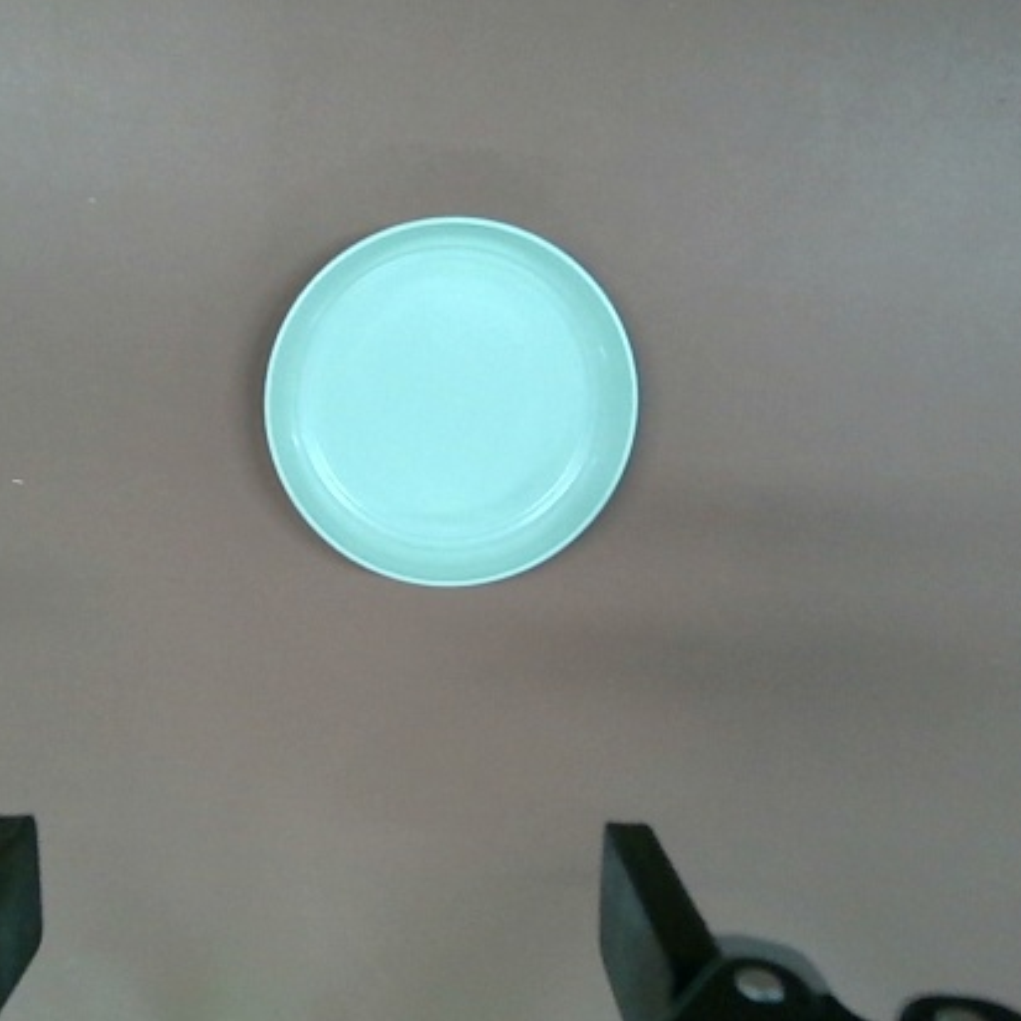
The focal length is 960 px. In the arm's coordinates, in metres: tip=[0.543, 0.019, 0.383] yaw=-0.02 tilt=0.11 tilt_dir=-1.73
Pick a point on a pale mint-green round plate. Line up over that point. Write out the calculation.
Pale mint-green round plate: at (448, 381)
Where the gripper would land: (375, 453)
Error right in the picture ≈ 0.041 m
Error up in the picture ≈ 0.040 m
Picture right, in the arm's axes = (cos(yaw), sin(yaw)) = (cos(-0.02), sin(-0.02)) = (1.000, -0.020)
Picture up, in the arm's axes = (-sin(yaw), cos(yaw)) = (0.020, 1.000)
Move = error right × picture right + error up × picture up = 0.041 × (1.000, -0.020) + 0.040 × (0.020, 1.000) = (0.042, 0.039) m
Goal = tip + move = (0.543, 0.019) + (0.042, 0.039) = (0.585, 0.058) m
Distance to move = √(0.042² + 0.039²) = 0.057 m
Already lined up (within 0.02 m)? 0.057 ≥ 0.02, so no
